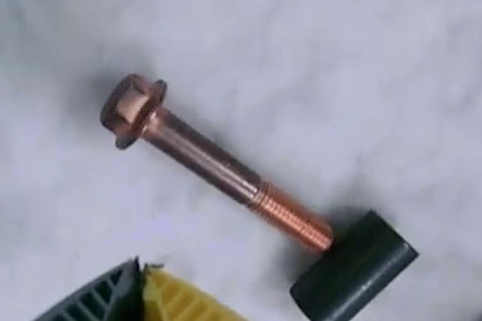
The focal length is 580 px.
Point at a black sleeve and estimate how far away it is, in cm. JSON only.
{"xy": [355, 270], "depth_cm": 16.3}
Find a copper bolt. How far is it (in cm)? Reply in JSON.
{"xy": [208, 160], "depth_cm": 15.6}
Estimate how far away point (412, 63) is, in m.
0.162
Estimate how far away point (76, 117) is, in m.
0.162
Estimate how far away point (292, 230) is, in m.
0.164
